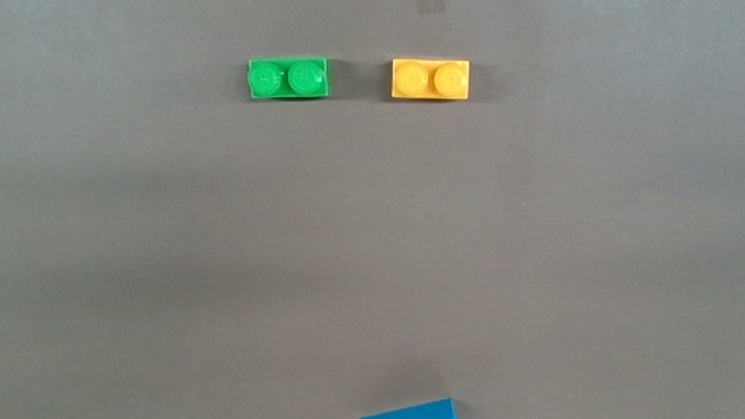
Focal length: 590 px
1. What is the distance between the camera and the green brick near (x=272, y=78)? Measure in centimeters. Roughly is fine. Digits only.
47
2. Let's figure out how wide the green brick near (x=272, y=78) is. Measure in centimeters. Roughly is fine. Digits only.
3
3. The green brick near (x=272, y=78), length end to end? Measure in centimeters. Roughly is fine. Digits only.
6
